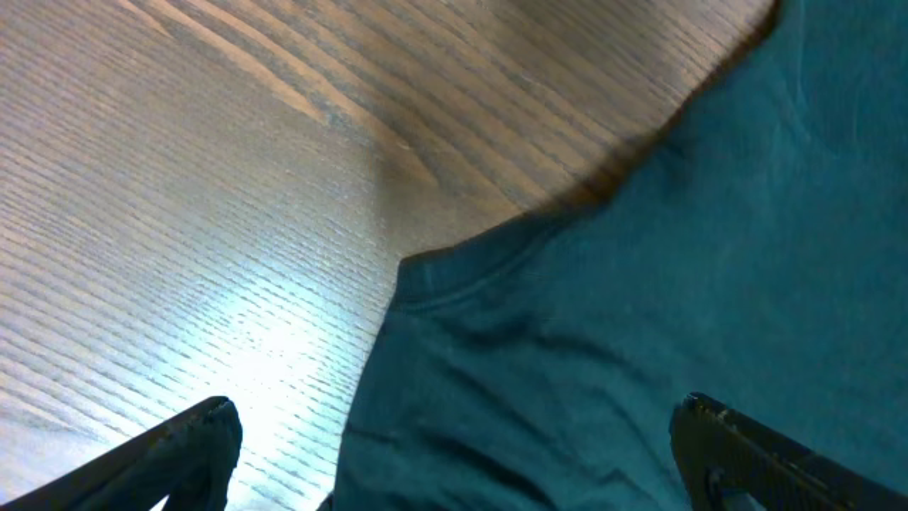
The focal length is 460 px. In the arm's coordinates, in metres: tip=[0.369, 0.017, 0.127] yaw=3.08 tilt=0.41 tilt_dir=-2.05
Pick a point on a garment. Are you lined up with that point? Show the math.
Garment: at (717, 286)
Where the gripper would land: (407, 300)
Error right in the image ≈ 0.171 m
Error up in the image ≈ 0.005 m
Image right, in the arm's axes = (cos(yaw), sin(yaw)) = (cos(3.08), sin(3.08)) = (-0.998, 0.062)
Image up, in the arm's axes = (-sin(yaw), cos(yaw)) = (-0.062, -0.998)
Move = error right × image right + error up × image up = 0.171 × (-0.998, 0.062) + 0.005 × (-0.062, -0.998) = (-0.171, 0.006) m
New position = tip + move = (0.369, 0.017) + (-0.171, 0.006) = (0.198, 0.023) m
Length of the move = √((-0.171)² + 0.006²) = 0.171 m
Lined up (within 0.02 m)? 0.171 ≥ 0.02, so no
